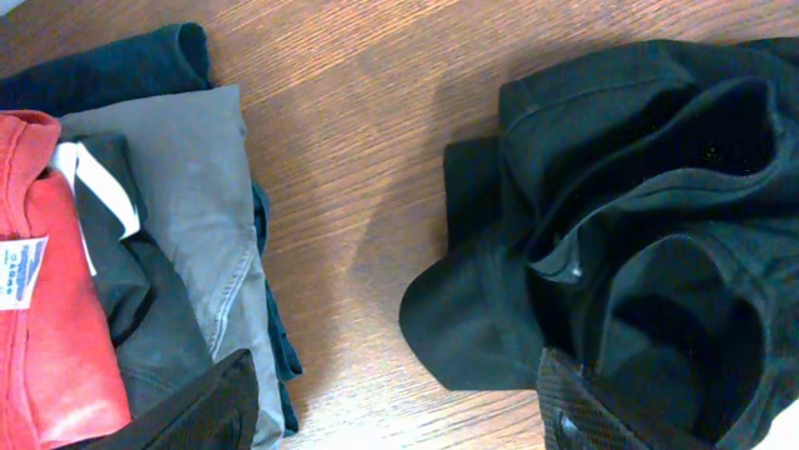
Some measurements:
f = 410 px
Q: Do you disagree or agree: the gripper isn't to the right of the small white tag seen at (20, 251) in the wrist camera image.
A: disagree
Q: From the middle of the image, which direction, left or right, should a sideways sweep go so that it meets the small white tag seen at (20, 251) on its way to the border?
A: left
